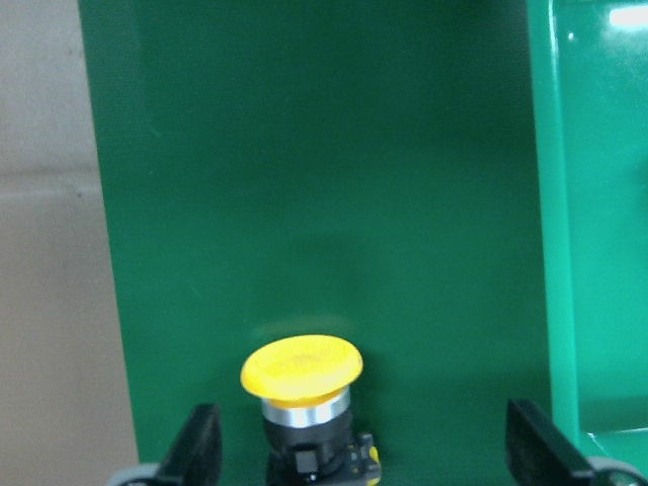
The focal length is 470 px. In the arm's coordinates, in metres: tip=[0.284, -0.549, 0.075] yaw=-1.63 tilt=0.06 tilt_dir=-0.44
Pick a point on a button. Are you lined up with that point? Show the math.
Button: pixel (302, 368)
Spot straight below the gripper: (360, 411)
Error right in the picture ≈ -0.020 m
Error up in the picture ≈ 0.021 m
Picture right, in the arm's axes = (cos(yaw), sin(yaw)) = (cos(-1.63), sin(-1.63)) = (-0.059, -0.998)
Picture up, in the arm's axes = (-sin(yaw), cos(yaw)) = (0.998, -0.059)
Move = error right * picture right + error up * picture up = -0.020 * (-0.059, -0.998) + 0.021 * (0.998, -0.059) = (0.022, 0.019) m
New position = tip + move = (0.284, -0.549) + (0.022, 0.019) = (0.306, -0.530) m
Distance to move = sqrt(0.022^2 + 0.019^2) = 0.029 m
Lined up (within 0.02 m)? 0.029 >= 0.02, so no
